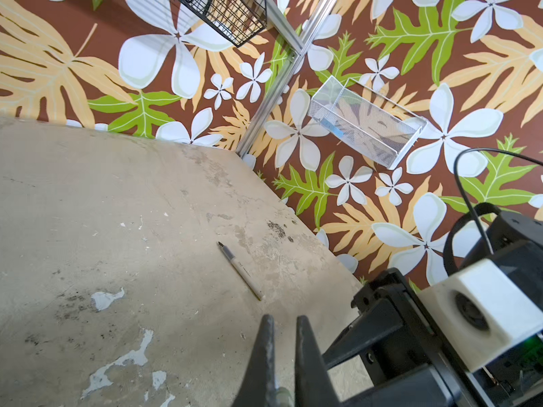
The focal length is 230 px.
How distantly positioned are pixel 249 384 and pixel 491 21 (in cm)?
81.2

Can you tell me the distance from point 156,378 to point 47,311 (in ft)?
0.383

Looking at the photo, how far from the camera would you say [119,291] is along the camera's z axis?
0.892ft

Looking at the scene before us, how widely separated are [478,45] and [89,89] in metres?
0.853

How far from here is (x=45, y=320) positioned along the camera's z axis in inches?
8.68

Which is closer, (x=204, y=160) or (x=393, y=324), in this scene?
(x=393, y=324)

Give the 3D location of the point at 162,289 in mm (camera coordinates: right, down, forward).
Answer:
(-139, 103, 303)

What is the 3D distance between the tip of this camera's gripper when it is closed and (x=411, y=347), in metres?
0.117

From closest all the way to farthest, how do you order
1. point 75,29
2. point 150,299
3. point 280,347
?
point 150,299
point 280,347
point 75,29

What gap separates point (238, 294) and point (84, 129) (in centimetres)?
40.3

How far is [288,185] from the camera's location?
0.820 m

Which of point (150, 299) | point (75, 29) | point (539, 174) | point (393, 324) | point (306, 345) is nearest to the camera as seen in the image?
point (306, 345)

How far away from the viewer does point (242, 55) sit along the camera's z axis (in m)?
0.625

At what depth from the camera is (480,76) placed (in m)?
0.518

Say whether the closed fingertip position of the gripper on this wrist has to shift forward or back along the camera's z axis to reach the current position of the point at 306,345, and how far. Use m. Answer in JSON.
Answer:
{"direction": "back", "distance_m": 0.019}

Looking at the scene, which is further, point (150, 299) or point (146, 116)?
point (146, 116)

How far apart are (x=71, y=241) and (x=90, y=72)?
313 mm

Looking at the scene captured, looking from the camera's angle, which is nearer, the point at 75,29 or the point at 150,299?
the point at 150,299

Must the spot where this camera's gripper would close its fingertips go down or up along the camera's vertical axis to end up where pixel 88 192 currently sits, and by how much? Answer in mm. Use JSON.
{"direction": "up", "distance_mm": 65}

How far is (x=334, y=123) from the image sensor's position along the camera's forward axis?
62.3cm

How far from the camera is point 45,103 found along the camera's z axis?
0.417 metres

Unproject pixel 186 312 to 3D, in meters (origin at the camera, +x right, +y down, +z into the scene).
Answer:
(-0.106, 0.129, 0.298)

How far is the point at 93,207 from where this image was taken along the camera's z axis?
1.097 feet

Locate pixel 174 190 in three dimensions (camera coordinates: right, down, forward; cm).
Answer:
(-19.0, -2.4, 46.4)

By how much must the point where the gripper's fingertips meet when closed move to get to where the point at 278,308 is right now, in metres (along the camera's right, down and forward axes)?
(0.009, 0.118, 0.300)

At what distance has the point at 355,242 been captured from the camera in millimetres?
714

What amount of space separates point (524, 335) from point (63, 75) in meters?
0.613
